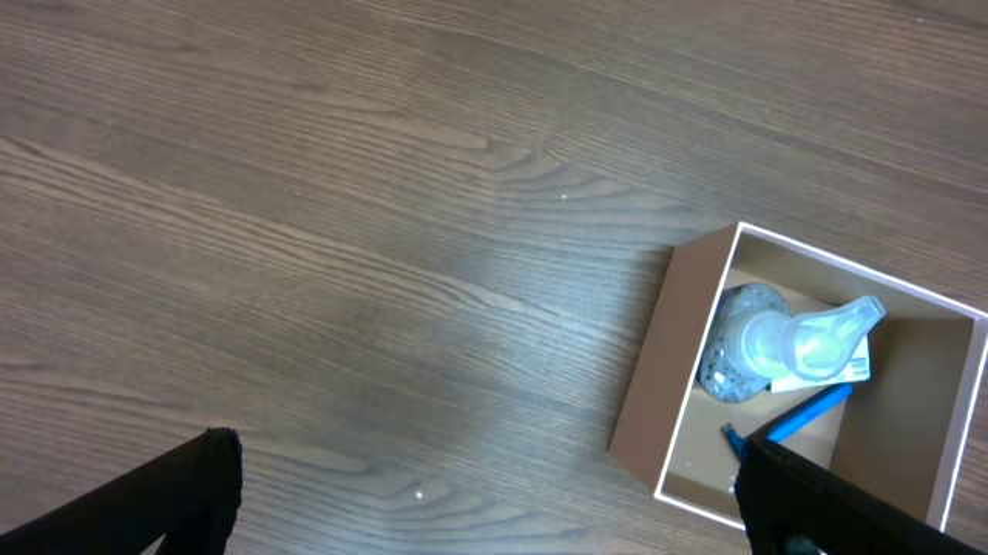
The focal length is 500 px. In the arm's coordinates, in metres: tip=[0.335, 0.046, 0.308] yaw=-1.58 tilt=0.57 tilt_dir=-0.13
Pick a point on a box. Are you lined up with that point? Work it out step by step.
Box: pixel (886, 440)
Going straight down, the gripper lands at: (462, 362)
Error right in the picture ≈ 0.320 m
Error up in the picture ≈ -0.054 m
Picture right, in the arm's axes = (cos(yaw), sin(yaw)) = (cos(-1.58), sin(-1.58)) = (-0.009, -1.000)
Picture up, in the arm's axes = (-sin(yaw), cos(yaw)) = (1.000, -0.009)
Move = error right × picture right + error up × picture up = 0.320 × (-0.009, -1.000) + (-0.054) × (1.000, -0.009) = (-0.057, -0.320) m
Target = tip + move = (0.335, 0.046) + (-0.057, -0.320) = (0.278, -0.274) m
Length of the move = √((-0.057)² + (-0.320)²) = 0.325 m
Lined up (within 0.02 m)? 0.325 ≥ 0.02, so no
